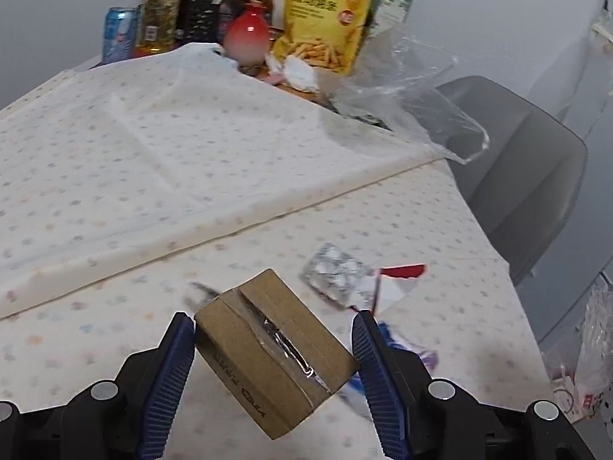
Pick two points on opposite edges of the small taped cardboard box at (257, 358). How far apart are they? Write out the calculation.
Physical size ≈ 3.5 cm
Edge pixels: (226, 385), (312, 312)
Apparent size = sqrt((312 - 226)^2 + (385 - 312)^2) = 113 px
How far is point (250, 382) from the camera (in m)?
0.099
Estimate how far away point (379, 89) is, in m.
0.442
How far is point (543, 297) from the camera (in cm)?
101.1
